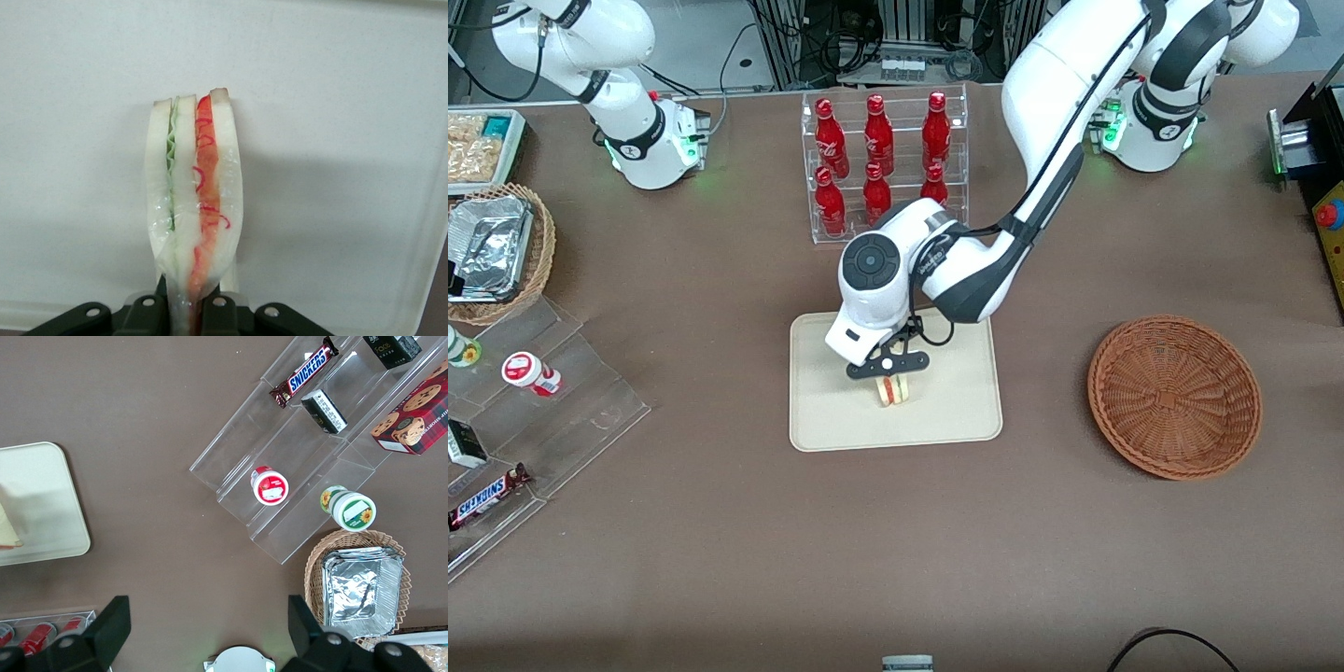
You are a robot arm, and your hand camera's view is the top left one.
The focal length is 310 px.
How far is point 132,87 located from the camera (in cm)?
21.0

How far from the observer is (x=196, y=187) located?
0.136 meters

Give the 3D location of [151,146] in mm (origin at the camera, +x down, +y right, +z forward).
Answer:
(-11, -35, 150)

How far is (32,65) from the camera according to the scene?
0.206m

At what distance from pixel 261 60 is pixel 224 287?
0.143 metres

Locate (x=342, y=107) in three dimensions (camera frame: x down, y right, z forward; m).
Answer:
(-0.041, 0.080, 0.215)

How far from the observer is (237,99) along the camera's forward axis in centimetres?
21.3

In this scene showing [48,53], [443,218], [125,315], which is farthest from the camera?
[443,218]

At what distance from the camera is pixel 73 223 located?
0.756 feet

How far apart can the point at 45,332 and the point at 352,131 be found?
206 millimetres

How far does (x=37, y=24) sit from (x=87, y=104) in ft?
0.188

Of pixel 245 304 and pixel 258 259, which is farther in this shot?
pixel 258 259

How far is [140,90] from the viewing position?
211 mm

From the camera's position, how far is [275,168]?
22.4cm

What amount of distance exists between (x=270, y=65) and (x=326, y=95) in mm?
43

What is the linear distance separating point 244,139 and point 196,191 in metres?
0.092

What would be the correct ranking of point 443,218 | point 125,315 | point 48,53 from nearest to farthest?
point 125,315 → point 48,53 → point 443,218

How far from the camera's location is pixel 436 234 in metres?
0.233

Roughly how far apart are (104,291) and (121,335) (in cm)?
17.4

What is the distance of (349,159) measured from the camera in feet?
0.732

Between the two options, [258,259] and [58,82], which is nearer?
[58,82]

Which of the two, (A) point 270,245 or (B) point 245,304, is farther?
(A) point 270,245

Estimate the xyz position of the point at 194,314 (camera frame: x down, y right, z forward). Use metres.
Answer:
(0.057, -0.012, 0.120)
